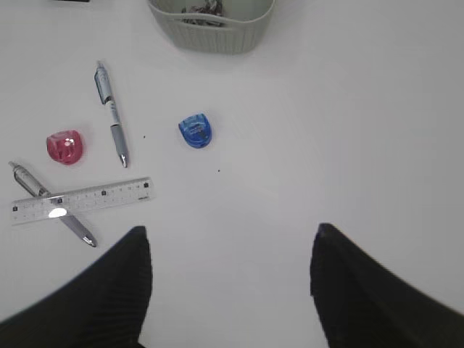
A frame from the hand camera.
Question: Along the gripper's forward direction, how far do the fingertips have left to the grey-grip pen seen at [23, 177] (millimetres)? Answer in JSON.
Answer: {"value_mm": 292}

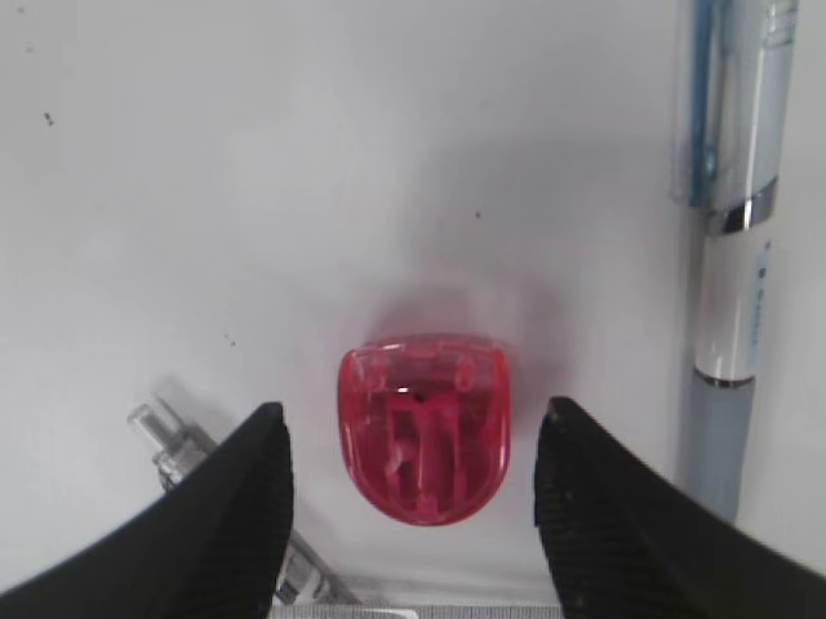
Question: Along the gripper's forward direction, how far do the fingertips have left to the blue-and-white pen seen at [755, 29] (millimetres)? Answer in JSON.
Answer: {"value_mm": 13}

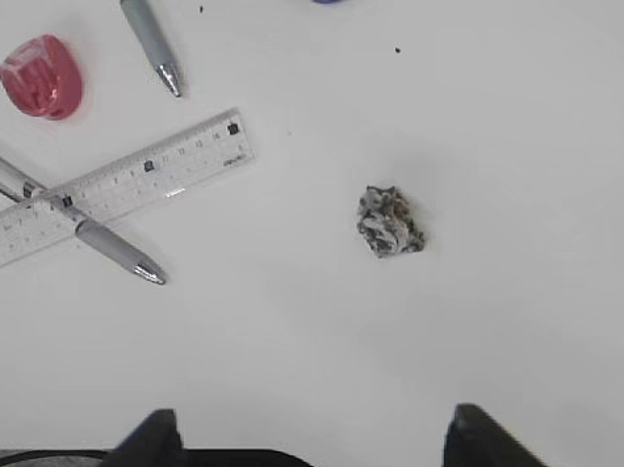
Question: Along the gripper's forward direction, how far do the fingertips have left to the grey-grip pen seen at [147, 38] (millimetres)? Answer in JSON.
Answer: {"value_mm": 257}

